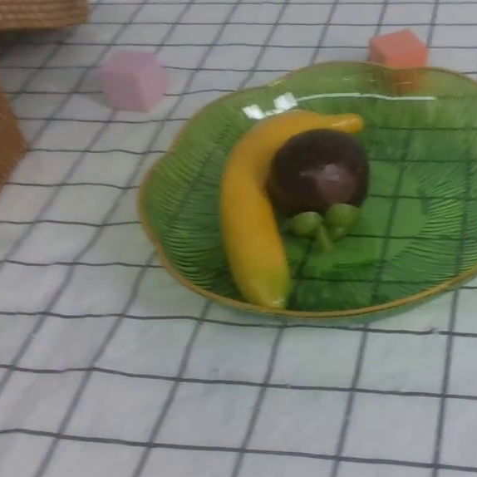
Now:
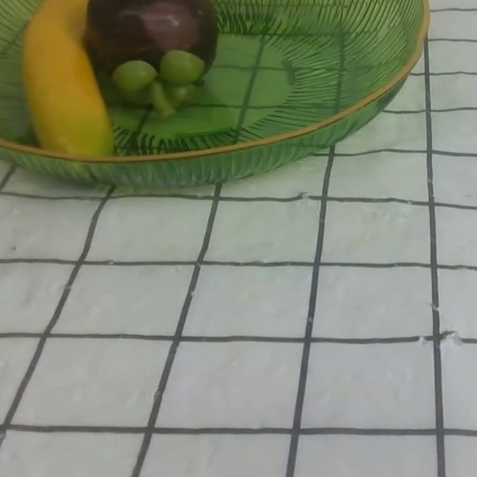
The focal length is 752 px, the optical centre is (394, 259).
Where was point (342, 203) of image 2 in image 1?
[465, 338]
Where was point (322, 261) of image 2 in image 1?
[448, 393]
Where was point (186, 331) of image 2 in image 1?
[344, 452]
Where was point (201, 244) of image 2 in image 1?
[354, 372]
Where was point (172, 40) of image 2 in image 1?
[336, 195]
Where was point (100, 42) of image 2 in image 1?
[282, 196]
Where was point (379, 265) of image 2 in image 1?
out of view
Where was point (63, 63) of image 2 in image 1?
[249, 216]
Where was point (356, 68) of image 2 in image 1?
out of view
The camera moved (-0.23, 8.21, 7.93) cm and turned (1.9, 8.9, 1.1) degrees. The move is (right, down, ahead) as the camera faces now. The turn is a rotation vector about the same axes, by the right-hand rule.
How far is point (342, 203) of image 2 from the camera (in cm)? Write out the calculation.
Same point in image 1: (465, 338)
Lens distortion: small
Without the rotation = (465, 338) rotated by (-1.9, -8.9, -1.1) degrees = (350, 363)
Shift in y = 363 - 203 = 160 px
Pixels from centre = 363 - 259 = 104 px
Depth = (focal length * move down - pixels from centre * move ahead) / shift = (752 * 8.21 - 104 * 7.93) / 160 = (6173.92 - 824.72) / 160 = 5349.2 / 160 = 33.4 cm
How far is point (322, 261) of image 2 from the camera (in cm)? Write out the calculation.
Same point in image 1: (448, 393)
Lens distortion: small
Without the rotation = (448, 393) rotated by (-1.9, -8.9, -1.1) degrees = (334, 419)
Shift in y = 419 - 261 = 158 px
Pixels from centre = 419 - 259 = 160 px
Depth = (focal length * move down - pixels from centre * move ahead) / shift = (752 * 8.21 - 160 * 7.93) / 158 = (6173.92 - 1268.8) / 158 = 4905.12 / 158 = 31.0 cm
